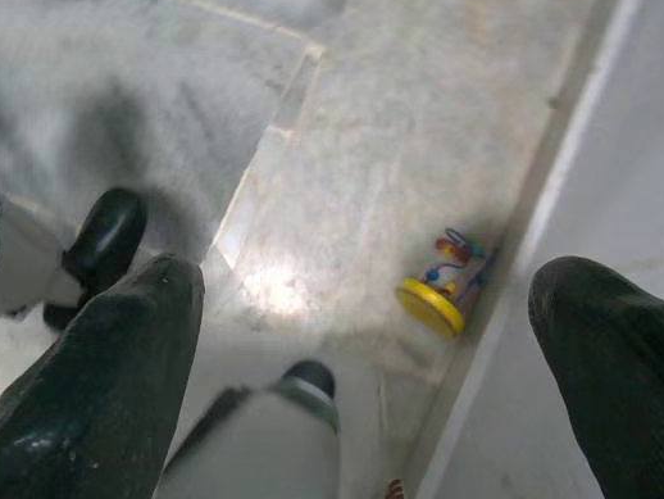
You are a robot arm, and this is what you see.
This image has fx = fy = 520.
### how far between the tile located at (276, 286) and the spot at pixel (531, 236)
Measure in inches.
approx 12 inches

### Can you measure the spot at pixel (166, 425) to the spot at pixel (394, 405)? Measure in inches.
23 inches or so.

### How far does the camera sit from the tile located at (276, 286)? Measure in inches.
Around 25 inches.

